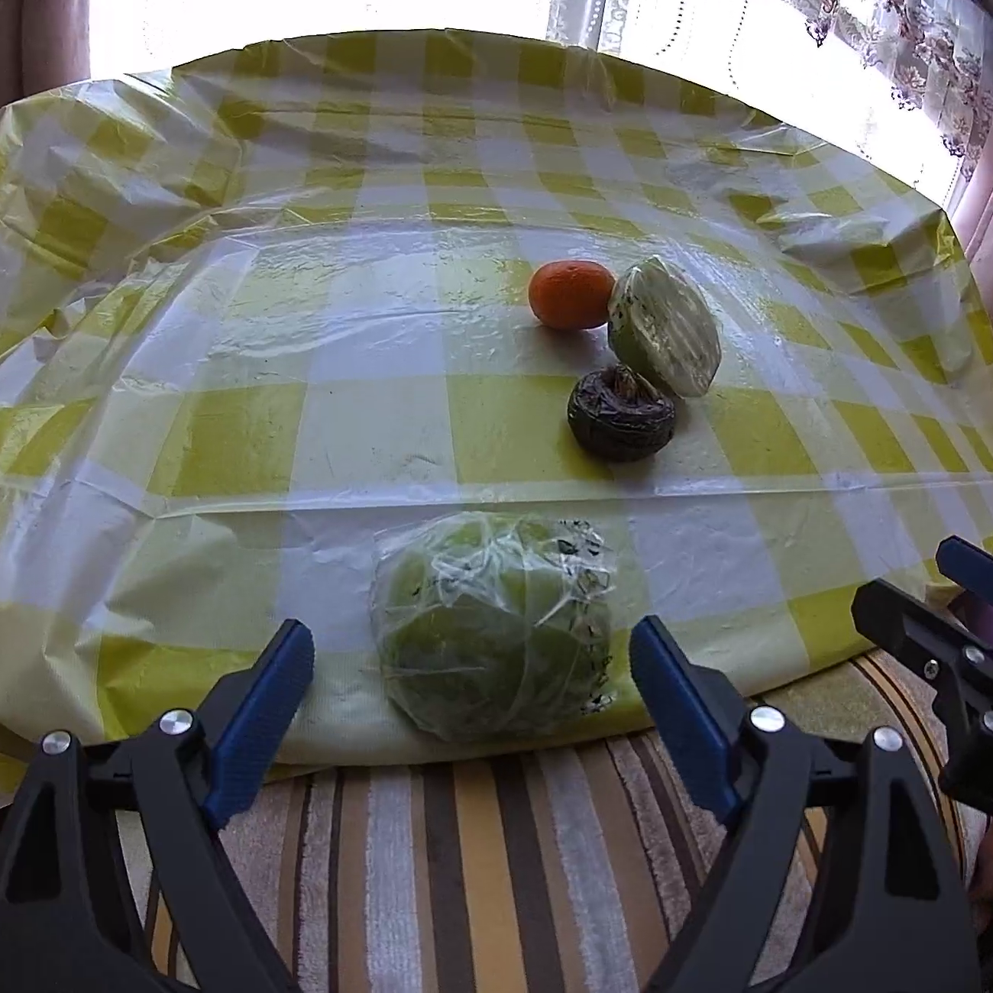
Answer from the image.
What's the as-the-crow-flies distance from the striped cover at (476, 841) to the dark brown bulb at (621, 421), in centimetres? I get 13.8 cm.
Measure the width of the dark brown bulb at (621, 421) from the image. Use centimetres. It measures about 4.0 cm.
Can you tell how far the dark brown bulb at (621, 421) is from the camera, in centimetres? The depth is 15.7 cm.
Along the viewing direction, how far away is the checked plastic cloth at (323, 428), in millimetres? Maybe 168 mm.
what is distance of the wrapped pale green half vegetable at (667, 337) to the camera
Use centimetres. I'd estimate 17.1 cm.
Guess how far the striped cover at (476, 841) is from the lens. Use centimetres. It's 9.4 cm away.
